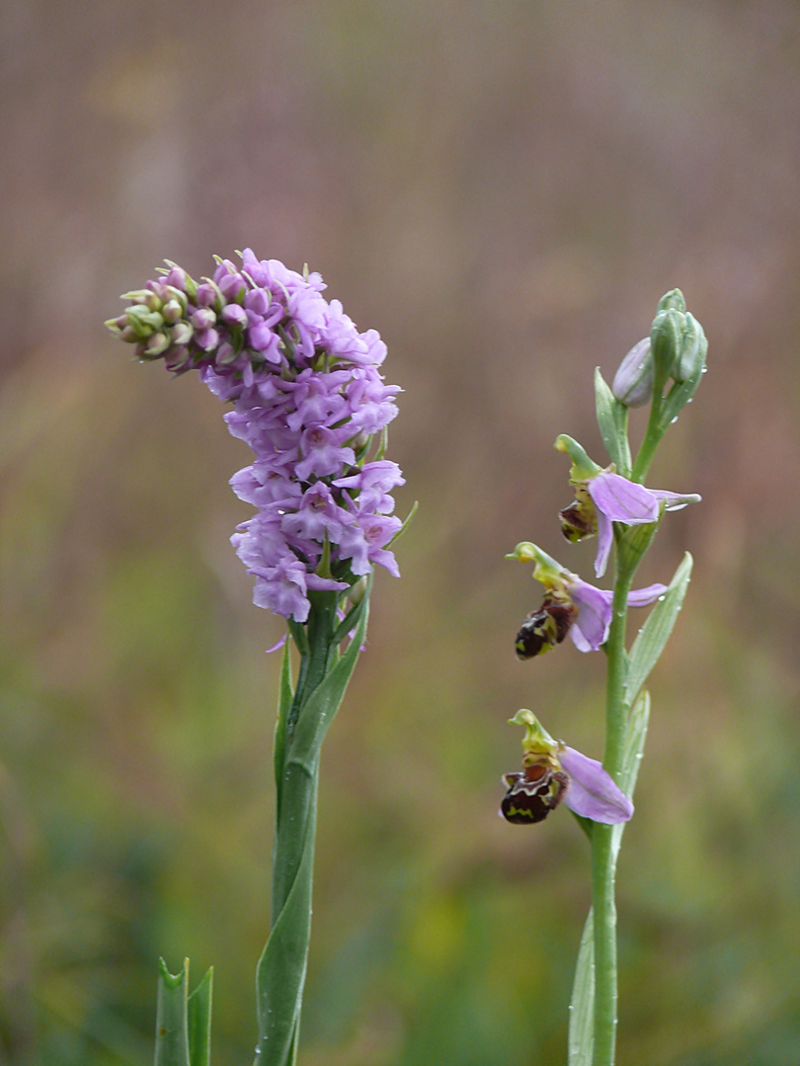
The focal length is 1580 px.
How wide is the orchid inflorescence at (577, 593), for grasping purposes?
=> The estimated width of the orchid inflorescence at (577, 593) is 1.1 in.
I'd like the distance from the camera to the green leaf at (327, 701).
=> Looking through the camera, the green leaf at (327, 701) is about 10.9 in away.
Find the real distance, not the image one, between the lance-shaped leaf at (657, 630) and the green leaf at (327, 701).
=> distance from the lance-shaped leaf at (657, 630) to the green leaf at (327, 701) is roughly 2.4 in
